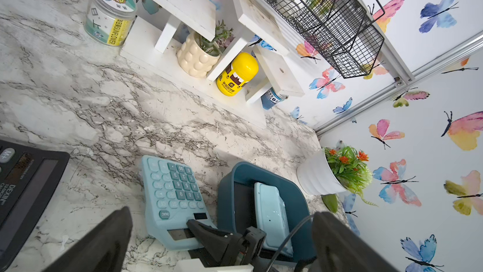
Q: Relative to the hand, does the dark teal storage box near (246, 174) fall on the left or right?
A: right
Q: camera to the dark teal storage box distance pls
A: about 44.3 cm
